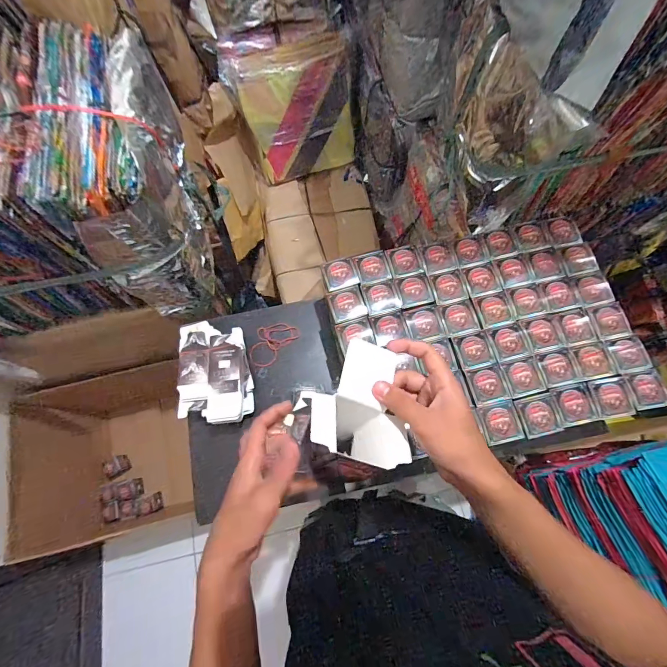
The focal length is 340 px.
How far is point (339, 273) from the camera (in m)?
0.601
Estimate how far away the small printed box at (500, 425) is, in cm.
52.3
